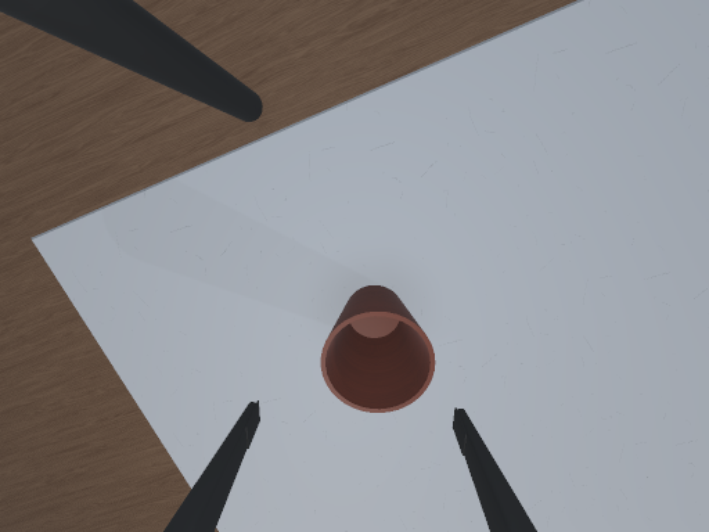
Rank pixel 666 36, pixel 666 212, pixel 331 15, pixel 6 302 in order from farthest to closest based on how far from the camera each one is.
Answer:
pixel 6 302
pixel 331 15
pixel 666 212
pixel 666 36

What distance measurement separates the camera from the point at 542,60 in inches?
8.89

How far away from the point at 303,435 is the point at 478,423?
0.535ft

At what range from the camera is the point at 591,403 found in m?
0.29

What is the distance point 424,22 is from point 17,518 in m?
2.55

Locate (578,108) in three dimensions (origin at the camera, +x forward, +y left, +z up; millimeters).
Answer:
(233, -157, 111)

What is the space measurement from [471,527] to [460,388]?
16.4 cm

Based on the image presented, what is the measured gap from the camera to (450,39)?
936mm

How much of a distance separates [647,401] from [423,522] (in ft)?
0.79

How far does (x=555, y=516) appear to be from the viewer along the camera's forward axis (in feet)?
1.08

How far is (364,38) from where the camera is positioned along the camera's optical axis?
94.2 cm

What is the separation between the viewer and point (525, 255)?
262 mm

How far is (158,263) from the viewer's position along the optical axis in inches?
10.76

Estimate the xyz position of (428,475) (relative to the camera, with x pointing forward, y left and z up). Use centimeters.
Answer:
(32.2, -7.2, -20.4)

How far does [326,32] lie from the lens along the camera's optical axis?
94.1cm

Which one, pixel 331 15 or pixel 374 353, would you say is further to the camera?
pixel 331 15

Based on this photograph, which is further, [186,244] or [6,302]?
[6,302]
